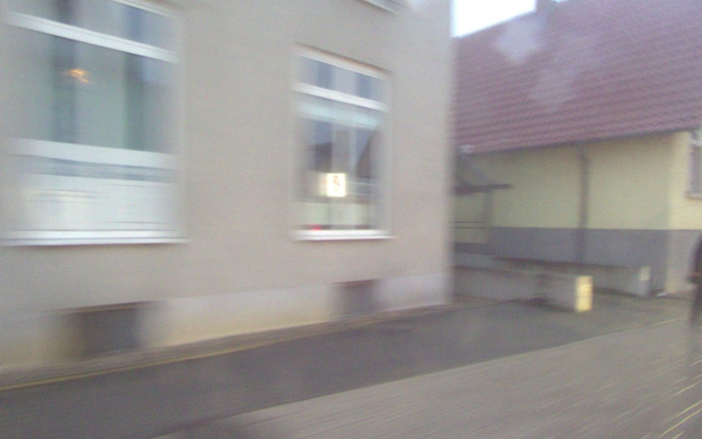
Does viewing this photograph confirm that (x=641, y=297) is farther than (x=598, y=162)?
No

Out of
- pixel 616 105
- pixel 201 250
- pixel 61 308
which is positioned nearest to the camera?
pixel 61 308

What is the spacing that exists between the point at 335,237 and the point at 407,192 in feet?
5.68

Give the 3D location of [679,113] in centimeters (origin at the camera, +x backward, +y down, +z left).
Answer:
(-1222, -231, -747)

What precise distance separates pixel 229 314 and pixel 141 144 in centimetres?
211

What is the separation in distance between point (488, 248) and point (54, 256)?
1179cm

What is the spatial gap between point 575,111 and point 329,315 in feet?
35.1

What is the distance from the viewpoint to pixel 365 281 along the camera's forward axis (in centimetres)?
793

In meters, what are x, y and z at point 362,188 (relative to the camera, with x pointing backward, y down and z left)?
(-8.40, -0.48, -0.18)

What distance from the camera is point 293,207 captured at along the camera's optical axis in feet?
22.0

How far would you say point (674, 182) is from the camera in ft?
40.6

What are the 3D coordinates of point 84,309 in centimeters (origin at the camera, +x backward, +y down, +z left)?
(-503, 87, 267)

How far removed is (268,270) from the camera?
6459 mm

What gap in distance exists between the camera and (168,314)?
18.0 feet

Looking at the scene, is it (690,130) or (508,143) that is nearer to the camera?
(690,130)

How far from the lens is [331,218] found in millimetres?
7493

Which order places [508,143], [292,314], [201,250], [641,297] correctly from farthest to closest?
[508,143] > [641,297] > [292,314] > [201,250]

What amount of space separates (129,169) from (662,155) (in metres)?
12.1

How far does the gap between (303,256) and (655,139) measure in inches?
395

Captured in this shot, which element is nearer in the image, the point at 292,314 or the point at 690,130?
the point at 292,314

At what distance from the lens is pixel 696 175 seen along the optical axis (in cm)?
1363

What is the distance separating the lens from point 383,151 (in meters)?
8.09

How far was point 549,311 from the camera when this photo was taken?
346 inches
